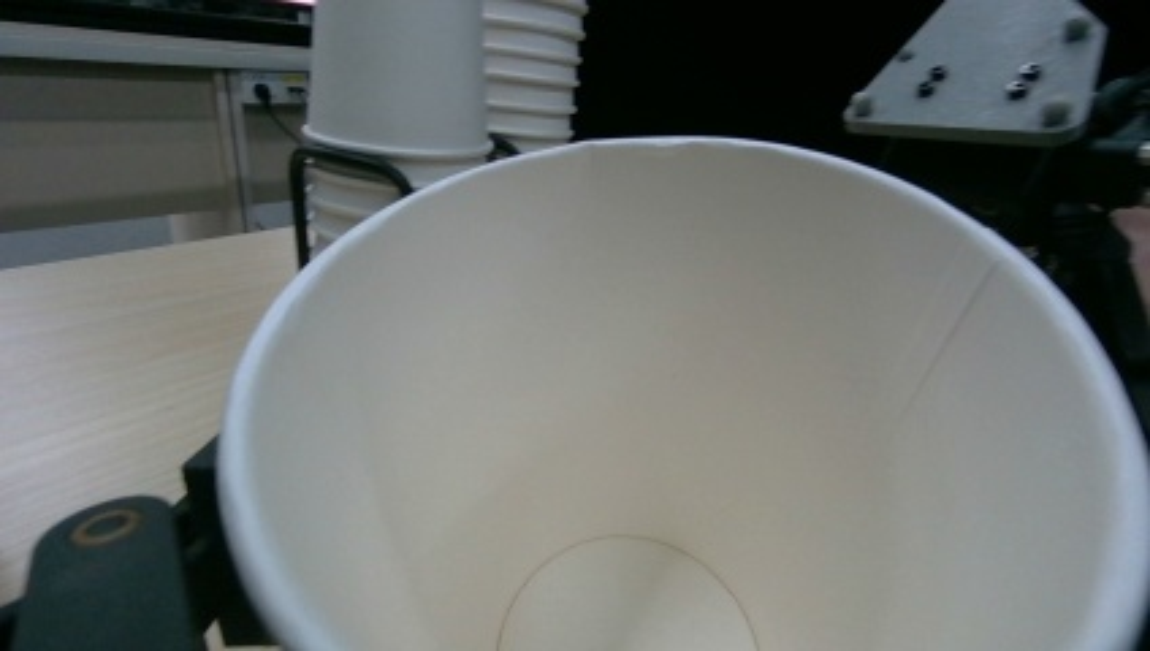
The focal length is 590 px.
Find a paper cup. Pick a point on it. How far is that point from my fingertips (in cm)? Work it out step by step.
Where the fingertips would meet: pixel (625, 365), depth ≈ 11.4 cm
Paper cup: pixel (668, 400), depth ≈ 14.2 cm
Ahead = object depth - fingertip depth = 14.2 - 11.4 = 2.8 cm
Right of the fingertips ≈ 1.3 cm
Down from the fingertips ≈ 1.0 cm
Distance = sqrt(ahead^2 + right^2 + down^2) = sqrt(2.8^2 + 1.3^2 + 1.0^2) = 3.2 cm
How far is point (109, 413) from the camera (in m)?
0.282
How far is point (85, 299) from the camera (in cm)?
38.5
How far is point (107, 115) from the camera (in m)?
1.306
